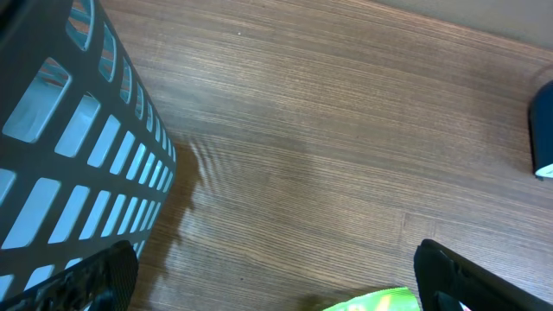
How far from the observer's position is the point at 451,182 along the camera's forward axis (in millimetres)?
339

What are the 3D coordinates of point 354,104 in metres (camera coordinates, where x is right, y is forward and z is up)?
(0.100, 0.360, 0.067)

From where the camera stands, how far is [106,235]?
180 mm

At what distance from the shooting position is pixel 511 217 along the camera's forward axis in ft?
1.09

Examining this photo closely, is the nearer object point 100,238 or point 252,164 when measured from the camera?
point 100,238

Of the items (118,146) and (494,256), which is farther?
(494,256)

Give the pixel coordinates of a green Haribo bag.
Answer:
[379,300]

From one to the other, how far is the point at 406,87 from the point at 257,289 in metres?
0.31

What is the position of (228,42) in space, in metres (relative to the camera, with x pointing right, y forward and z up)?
(-0.065, 0.373, 0.152)

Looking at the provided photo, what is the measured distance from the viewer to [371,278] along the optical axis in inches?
12.08

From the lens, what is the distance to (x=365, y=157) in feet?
1.12

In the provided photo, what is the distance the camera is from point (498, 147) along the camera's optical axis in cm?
35.5

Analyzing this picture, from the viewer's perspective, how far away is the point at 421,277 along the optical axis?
0.09m

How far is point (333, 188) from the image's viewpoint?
33.0cm

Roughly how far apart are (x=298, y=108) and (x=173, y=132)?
15.7 centimetres

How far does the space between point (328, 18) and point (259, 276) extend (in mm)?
347

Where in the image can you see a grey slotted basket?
(70, 130)

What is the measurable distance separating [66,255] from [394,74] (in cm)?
38.7

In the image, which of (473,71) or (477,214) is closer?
(477,214)
